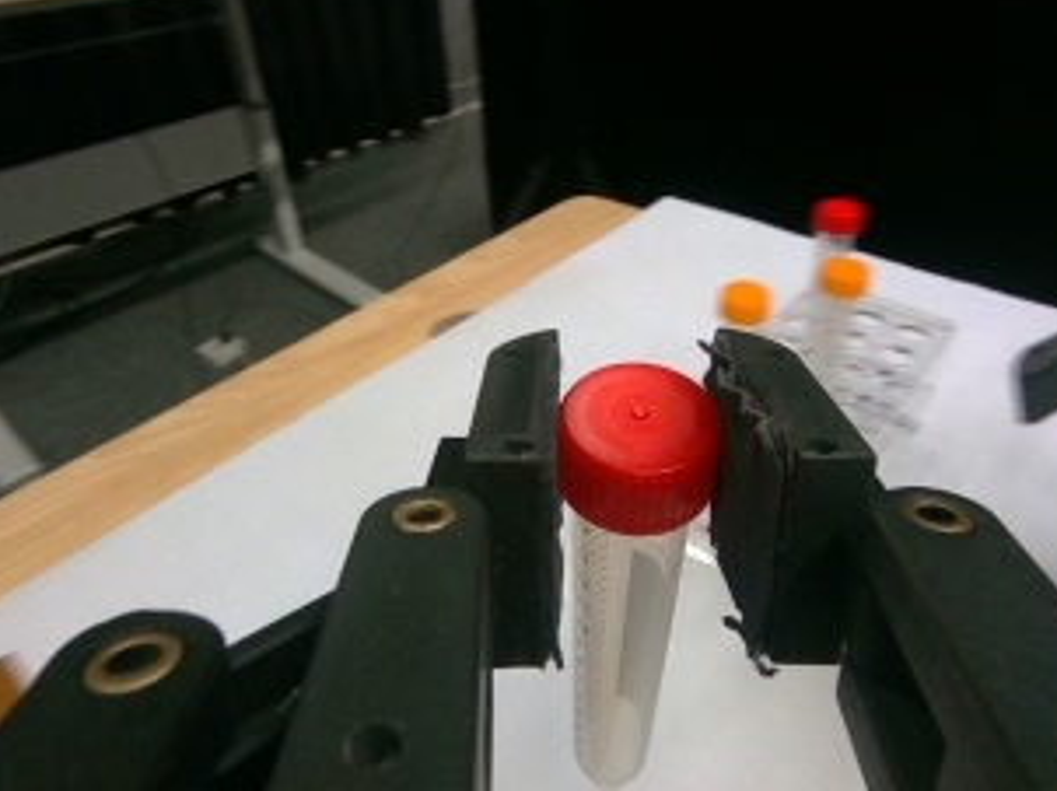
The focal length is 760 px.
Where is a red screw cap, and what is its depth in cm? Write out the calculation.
Position in the image: (638, 414)
Endpoints: (640, 365), (640, 533)
Span in pixels = 533 - 365 = 168 px
Actual span ≈ 2.1 cm
Depth = focal length · actual span / span in pixels = 760 · 2.1 / 168 = 9.5 cm
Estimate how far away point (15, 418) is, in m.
1.443
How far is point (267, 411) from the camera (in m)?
0.486
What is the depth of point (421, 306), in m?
0.585
